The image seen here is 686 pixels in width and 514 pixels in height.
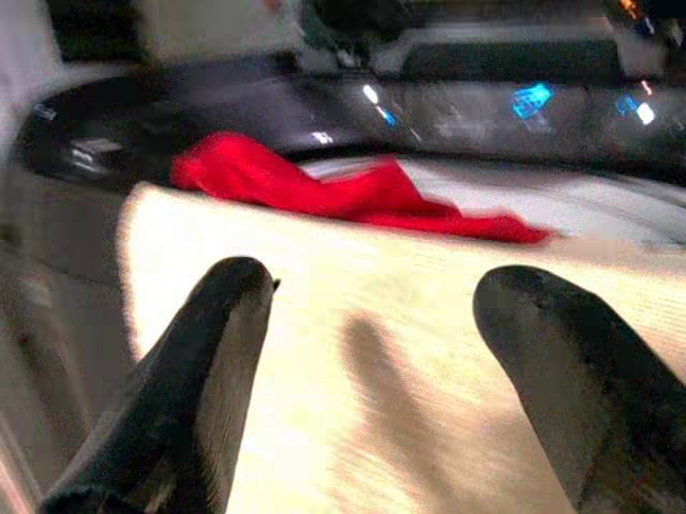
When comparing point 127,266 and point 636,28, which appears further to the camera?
point 636,28

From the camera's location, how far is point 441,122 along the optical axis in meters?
0.453

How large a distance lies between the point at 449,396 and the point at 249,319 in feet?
0.235

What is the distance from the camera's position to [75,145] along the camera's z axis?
0.265 metres

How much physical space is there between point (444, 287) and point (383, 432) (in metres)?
0.051

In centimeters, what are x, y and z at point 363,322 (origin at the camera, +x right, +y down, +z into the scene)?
(0.6, 2.3, 13.8)

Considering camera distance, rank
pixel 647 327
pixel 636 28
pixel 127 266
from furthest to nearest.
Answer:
pixel 636 28 → pixel 127 266 → pixel 647 327

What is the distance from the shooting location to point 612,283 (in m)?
0.118

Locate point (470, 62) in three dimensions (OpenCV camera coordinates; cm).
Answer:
(12.2, -18.3, 41.9)

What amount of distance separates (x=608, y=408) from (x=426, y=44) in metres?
0.430

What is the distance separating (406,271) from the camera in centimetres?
13.2

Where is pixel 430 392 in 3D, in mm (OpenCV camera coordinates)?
(26, 42, 130)

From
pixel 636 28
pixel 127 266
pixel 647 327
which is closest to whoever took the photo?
pixel 647 327

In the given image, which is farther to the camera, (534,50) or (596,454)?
(534,50)

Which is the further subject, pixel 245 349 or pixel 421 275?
pixel 421 275

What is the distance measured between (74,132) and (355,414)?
253 mm

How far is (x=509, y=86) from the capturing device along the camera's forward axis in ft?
1.357

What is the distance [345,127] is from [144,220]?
0.336 metres

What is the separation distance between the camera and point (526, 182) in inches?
17.96

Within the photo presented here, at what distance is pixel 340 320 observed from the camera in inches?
5.58

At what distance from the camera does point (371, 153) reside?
495 mm

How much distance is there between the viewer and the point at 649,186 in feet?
1.280
